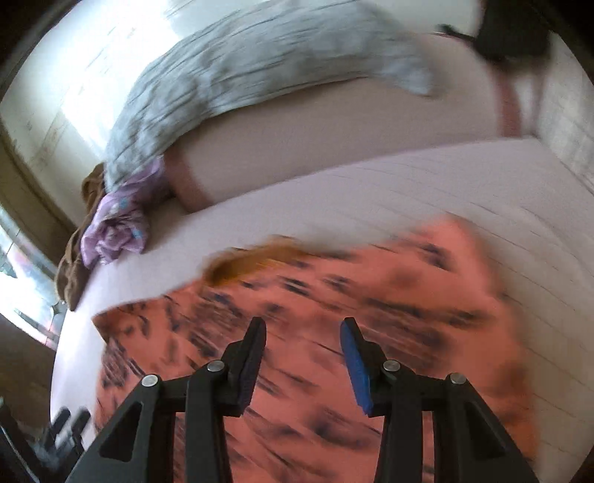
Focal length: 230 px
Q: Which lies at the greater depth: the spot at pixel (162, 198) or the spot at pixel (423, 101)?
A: spot at pixel (162, 198)
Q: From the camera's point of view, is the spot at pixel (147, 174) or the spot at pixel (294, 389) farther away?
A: spot at pixel (147, 174)
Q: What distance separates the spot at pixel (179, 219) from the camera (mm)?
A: 397
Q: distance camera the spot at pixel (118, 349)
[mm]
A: 208
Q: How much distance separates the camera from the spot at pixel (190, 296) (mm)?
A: 232
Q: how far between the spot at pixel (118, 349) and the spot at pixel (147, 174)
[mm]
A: 369
